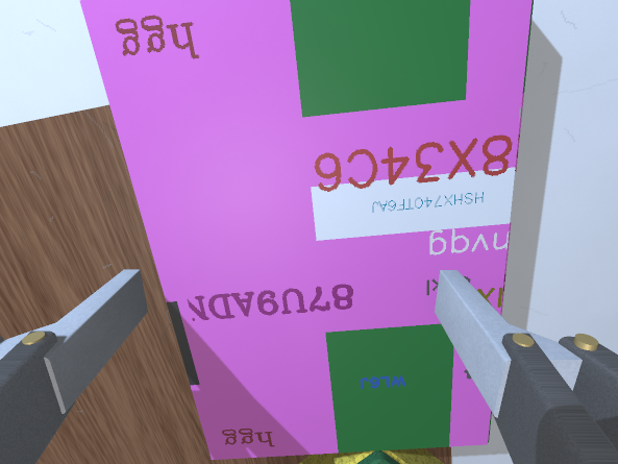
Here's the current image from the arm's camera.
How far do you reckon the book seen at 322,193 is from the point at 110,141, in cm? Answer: Close to 8.8 centimetres.
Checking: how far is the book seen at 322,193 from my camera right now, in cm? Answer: 11.6 centimetres, roughly.
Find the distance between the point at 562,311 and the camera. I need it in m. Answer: Around 0.160 metres.
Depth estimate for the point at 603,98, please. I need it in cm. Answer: Depth: 12.7 centimetres.
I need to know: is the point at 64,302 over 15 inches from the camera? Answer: no
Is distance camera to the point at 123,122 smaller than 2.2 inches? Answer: no
